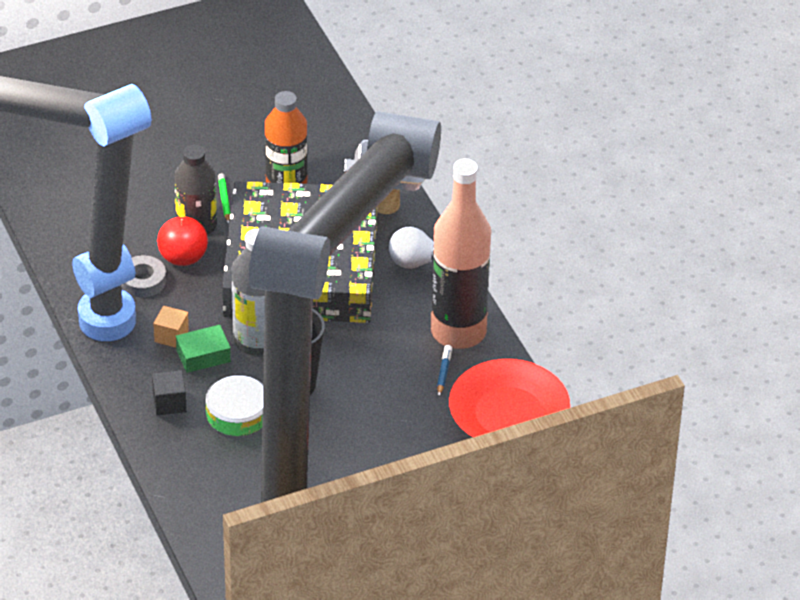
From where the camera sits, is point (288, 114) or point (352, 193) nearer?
point (352, 193)

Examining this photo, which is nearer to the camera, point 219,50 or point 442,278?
point 442,278

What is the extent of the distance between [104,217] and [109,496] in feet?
3.76

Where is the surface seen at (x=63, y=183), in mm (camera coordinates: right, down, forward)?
(-482, -167, 4602)

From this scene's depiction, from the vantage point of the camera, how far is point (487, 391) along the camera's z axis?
4.32 m

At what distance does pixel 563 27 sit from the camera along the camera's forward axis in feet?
20.08

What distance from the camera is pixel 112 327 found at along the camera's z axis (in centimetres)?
435.8

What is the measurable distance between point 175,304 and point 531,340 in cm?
122.1

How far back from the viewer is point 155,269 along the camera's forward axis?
175.33 inches

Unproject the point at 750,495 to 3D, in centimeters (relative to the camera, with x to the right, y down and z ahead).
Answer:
(57.6, 32.1, 528.3)

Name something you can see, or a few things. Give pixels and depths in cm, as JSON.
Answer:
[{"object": "pencil", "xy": [224, 196], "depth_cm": 457.6}, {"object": "plate", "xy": [505, 395], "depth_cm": 431.4}]

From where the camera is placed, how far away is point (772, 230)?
5732mm

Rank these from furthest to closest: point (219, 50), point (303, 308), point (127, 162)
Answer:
point (219, 50) > point (127, 162) > point (303, 308)

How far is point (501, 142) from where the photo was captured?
588.7cm

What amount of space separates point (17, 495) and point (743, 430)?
1.21m

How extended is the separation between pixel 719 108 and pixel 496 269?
0.61 m

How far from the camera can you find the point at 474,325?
435.7 centimetres

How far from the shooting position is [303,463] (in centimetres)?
382.6
